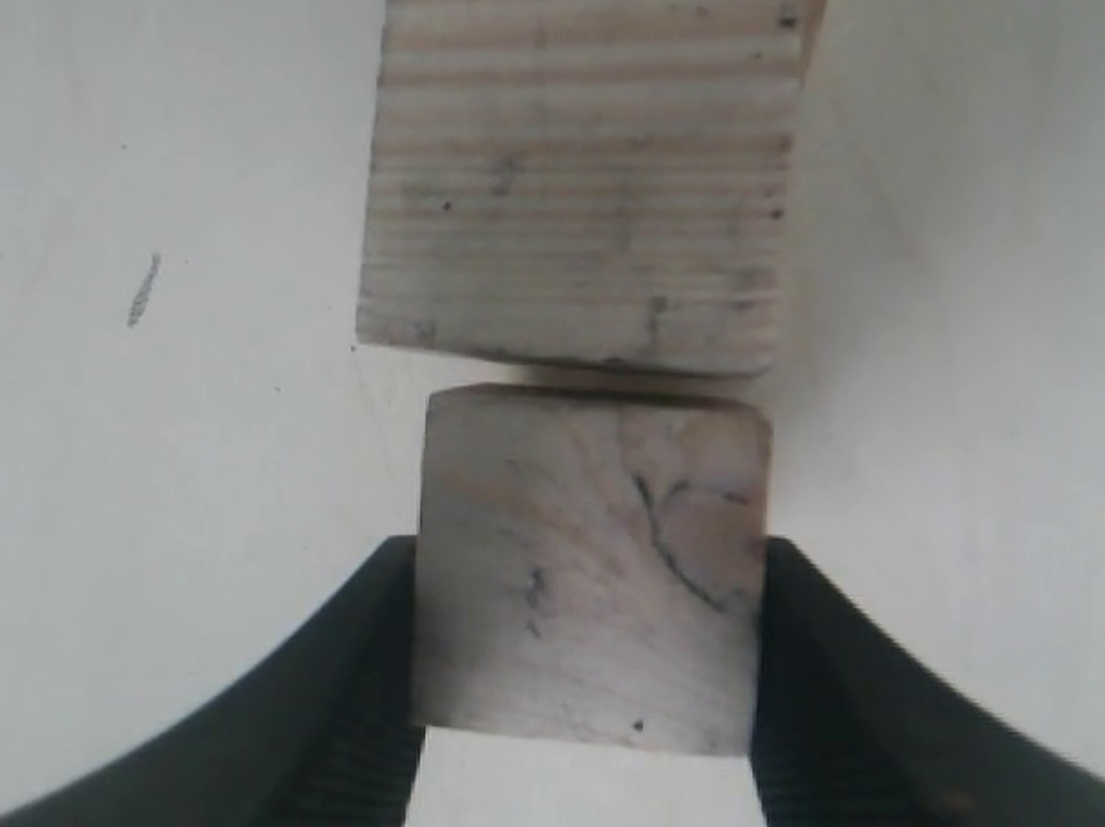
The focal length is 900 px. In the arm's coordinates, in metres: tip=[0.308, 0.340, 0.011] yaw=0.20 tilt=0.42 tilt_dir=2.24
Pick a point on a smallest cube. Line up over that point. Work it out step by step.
Smallest cube: pixel (589, 555)
Where the gripper would land: (577, 591)
Offset right in the picture ≈ 0.006 m
Offset up in the picture ≈ 0.010 m
Picture right, in the arm's axes = (cos(yaw), sin(yaw)) = (cos(0.20), sin(0.20)) = (0.980, 0.199)
Picture up, in the arm's axes = (-sin(yaw), cos(yaw)) = (-0.199, 0.980)
Move = offset right × picture right + offset up × picture up = 0.006 × (0.980, 0.199) + 0.010 × (-0.199, 0.980) = (0.004, 0.011) m
New position = tip + move = (0.308, 0.340) + (0.004, 0.011) = (0.312, 0.351) m
Distance to move = √(0.004² + 0.011²) = 0.012 m
Lined up already (within 0.02 m)? 0.012 < 0.02, so yes
